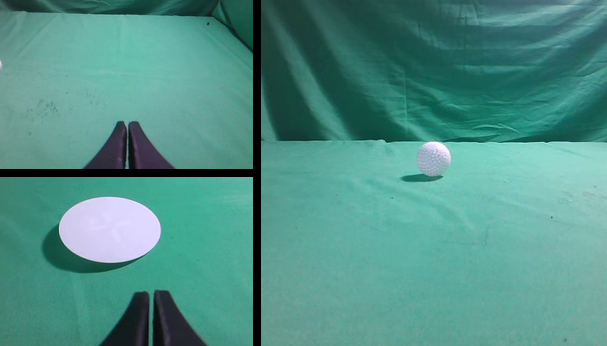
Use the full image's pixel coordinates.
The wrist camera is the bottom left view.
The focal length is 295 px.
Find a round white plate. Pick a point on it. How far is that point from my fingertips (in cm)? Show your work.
Where the fingertips would meet: pixel (152, 313), depth: about 12.0 cm
Round white plate: pixel (110, 229), depth: about 34.6 cm
Forward = object depth - fingertip depth = 34.6 - 12.0 = 22.6 cm
Right of the fingertips: about -4.6 cm
Down from the fingertips: about -3.9 cm
Distance = sqrt(forward^2 + right^2 + down^2) = sqrt(22.6^2 + (-4.6)^2 + (-3.9)^2) = 23.4 cm
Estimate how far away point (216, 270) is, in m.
0.299
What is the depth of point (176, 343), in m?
0.080
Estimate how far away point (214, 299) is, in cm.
27.2
